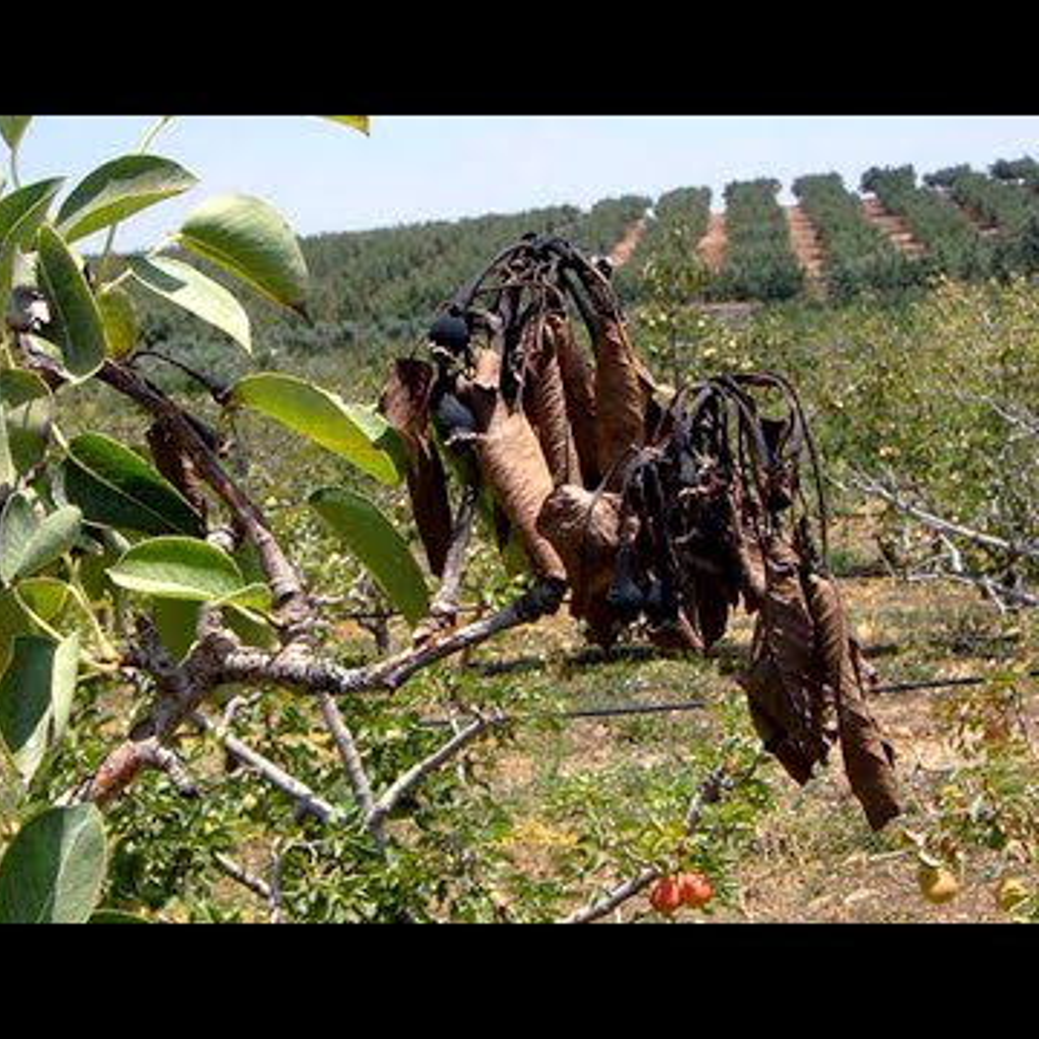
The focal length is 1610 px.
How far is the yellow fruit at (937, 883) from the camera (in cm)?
275.6
